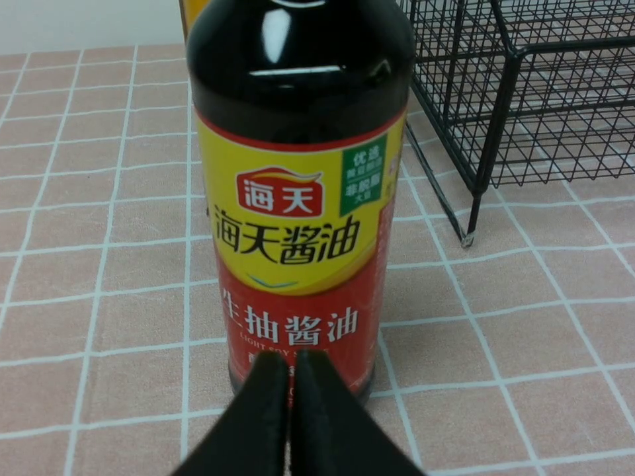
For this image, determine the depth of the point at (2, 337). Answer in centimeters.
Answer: That's 29.3 cm.
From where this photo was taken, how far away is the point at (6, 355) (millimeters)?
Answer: Depth: 284 mm.
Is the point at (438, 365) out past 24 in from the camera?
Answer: no
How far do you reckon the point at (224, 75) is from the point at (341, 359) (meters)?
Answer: Roughly 0.118 m.
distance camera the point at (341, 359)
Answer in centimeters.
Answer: The depth is 22.3 cm.
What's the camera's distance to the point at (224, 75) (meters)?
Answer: Maybe 0.149 m.
